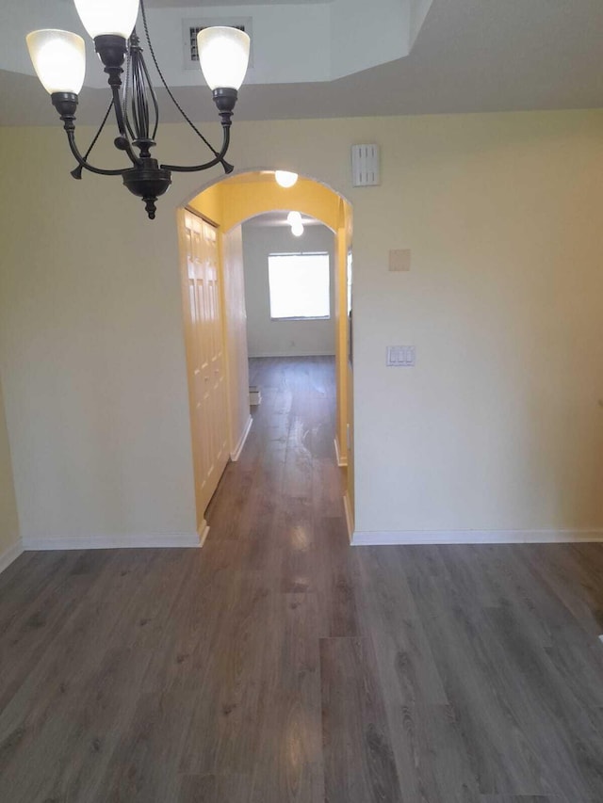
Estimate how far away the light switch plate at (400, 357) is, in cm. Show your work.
Opposite edges: (386, 356), (415, 356)
True size ~ 16.5 cm
Size in the image = 415 - 386 = 29 px
Focal length ~ 540 px
Distance from the camera = focal length * true size / size in the image = 540 * 16.5 / 29 = 307.2 cm
